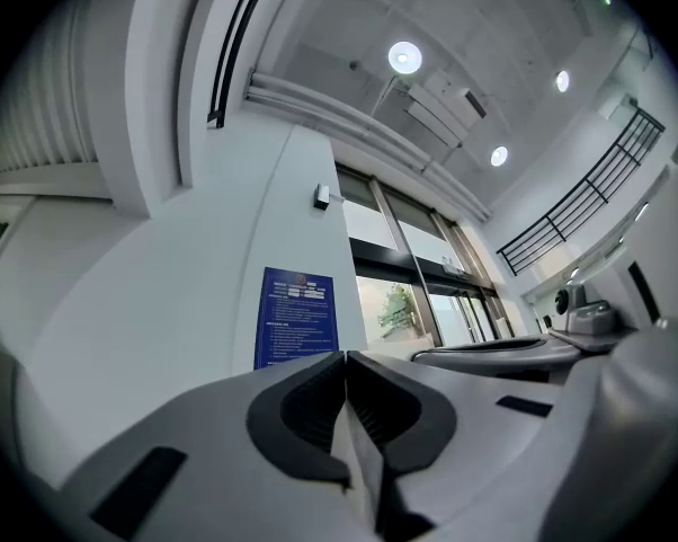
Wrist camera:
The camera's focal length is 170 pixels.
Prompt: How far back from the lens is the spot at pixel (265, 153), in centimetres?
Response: 114.3 centimetres

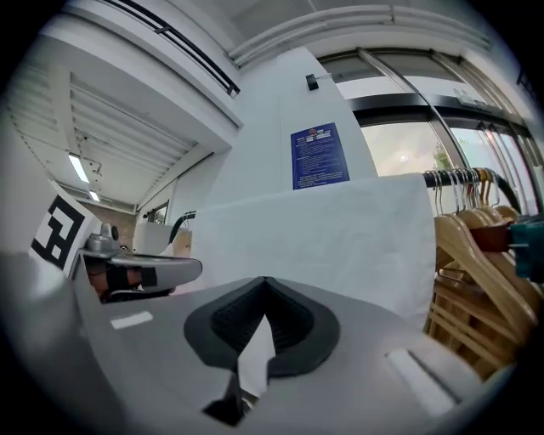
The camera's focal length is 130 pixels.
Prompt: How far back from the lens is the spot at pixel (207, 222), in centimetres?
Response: 31.3 centimetres

